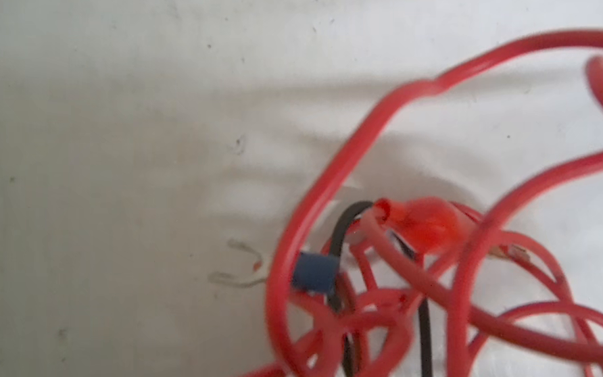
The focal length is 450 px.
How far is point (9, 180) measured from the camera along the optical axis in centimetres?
10.6

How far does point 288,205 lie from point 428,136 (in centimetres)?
4.5

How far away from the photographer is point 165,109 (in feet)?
0.370

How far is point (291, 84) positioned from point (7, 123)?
2.42 inches

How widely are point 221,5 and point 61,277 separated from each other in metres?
0.069

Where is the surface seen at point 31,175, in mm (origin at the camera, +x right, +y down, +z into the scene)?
(-56, -3, 107)

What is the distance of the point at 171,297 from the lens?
0.376 ft

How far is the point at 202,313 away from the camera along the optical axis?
116 mm

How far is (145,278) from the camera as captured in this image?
11.3 cm

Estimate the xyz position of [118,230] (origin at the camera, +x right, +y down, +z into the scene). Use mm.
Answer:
(-40, 9, 112)

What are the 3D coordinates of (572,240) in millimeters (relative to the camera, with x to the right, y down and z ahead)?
(92, 17, 143)

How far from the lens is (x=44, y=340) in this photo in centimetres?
10.9

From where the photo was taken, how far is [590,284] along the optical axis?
14.5cm

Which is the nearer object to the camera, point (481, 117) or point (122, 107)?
point (122, 107)

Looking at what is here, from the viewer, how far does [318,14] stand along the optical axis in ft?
0.395

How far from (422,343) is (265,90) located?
0.079m

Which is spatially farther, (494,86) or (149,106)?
(494,86)

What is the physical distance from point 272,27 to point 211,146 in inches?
1.29

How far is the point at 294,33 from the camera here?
0.391ft

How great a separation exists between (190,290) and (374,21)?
8.2 centimetres
